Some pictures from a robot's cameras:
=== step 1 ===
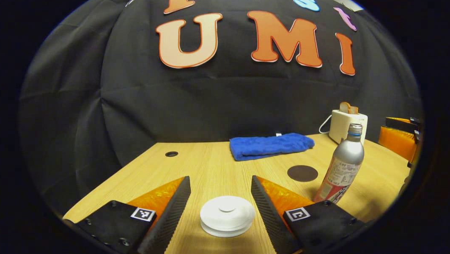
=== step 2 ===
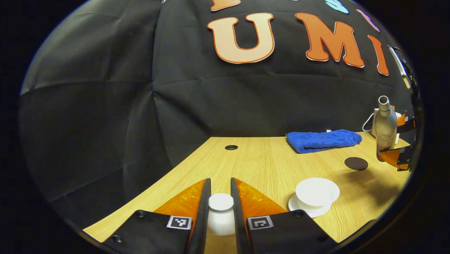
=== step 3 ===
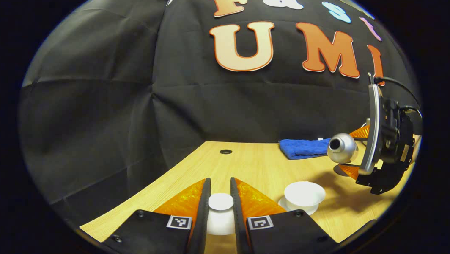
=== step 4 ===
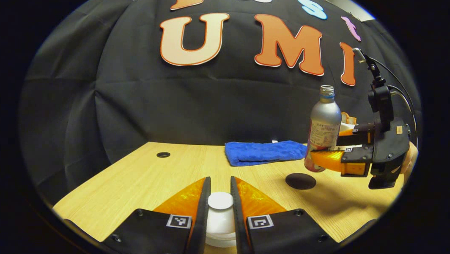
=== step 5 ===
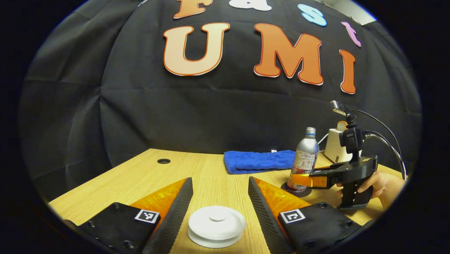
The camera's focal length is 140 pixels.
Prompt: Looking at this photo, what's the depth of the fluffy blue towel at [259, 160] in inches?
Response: about 18.1 in

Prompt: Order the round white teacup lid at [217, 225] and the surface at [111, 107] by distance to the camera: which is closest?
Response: the round white teacup lid at [217, 225]

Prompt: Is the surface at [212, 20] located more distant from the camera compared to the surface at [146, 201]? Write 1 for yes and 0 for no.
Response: 1

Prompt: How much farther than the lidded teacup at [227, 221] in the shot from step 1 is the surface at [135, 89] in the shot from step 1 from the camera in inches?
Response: about 14.8 in

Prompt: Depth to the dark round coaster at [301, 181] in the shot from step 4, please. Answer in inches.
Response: about 12.1 in

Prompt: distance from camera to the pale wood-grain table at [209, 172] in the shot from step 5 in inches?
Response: about 17.5 in

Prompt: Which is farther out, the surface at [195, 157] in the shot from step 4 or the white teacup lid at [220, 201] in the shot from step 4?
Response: the surface at [195, 157] in the shot from step 4

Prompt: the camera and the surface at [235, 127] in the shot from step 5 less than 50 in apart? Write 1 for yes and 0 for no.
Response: 1

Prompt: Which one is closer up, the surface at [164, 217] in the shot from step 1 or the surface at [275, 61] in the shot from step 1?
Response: the surface at [164, 217] in the shot from step 1

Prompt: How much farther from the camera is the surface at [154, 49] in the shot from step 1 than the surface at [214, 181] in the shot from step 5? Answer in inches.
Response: 3.5 in

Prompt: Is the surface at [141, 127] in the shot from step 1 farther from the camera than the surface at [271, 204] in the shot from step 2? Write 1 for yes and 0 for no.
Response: 1

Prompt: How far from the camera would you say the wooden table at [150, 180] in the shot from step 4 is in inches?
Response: about 12.2 in

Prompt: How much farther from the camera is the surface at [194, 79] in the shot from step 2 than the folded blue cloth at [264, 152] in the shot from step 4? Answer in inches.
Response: 5.8 in

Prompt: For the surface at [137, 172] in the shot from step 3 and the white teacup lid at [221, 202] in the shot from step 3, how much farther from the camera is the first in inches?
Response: about 15.4 in

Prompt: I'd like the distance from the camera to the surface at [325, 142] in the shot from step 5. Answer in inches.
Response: about 22.8 in

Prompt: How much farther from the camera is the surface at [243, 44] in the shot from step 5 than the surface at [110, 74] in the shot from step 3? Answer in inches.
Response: 6.0 in

